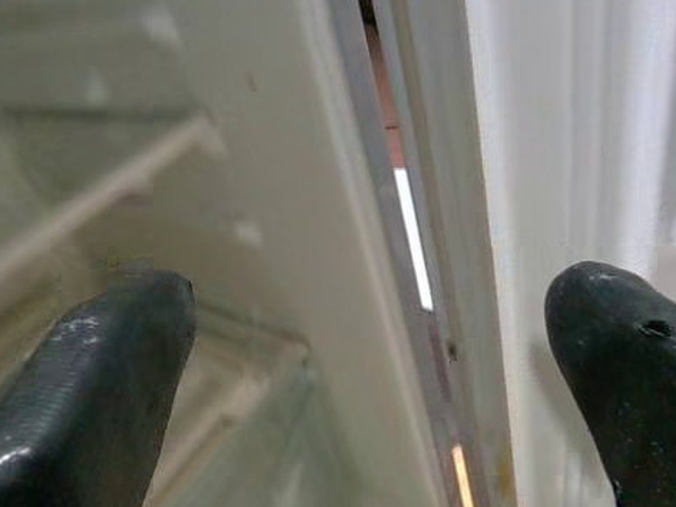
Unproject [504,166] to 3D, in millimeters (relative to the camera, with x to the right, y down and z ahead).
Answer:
(64, -33, 226)

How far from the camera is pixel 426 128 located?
0.252 meters

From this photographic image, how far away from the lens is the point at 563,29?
0.563 feet

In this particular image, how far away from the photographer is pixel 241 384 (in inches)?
15.45

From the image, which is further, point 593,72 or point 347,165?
point 347,165

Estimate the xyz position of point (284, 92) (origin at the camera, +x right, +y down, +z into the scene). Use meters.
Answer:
(-0.025, -0.076, 0.278)

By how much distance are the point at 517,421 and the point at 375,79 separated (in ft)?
0.710

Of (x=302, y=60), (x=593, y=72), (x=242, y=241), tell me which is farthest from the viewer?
(x=242, y=241)

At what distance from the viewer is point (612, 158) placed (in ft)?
0.600

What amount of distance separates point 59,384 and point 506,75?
17.9 centimetres

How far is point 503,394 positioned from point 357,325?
9.6 cm

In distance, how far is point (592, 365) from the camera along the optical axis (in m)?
0.086

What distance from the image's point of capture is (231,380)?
0.394 m

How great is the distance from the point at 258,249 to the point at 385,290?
0.290ft

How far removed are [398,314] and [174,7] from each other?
20.0cm

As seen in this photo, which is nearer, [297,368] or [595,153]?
[595,153]

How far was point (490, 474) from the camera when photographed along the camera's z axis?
41.0cm

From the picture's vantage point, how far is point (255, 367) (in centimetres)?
40.6

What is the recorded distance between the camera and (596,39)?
0.537 feet

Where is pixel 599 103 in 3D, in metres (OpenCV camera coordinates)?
(0.078, -0.045, 0.176)

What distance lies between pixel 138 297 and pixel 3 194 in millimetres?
483

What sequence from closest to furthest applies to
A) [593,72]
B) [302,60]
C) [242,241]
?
[593,72]
[302,60]
[242,241]
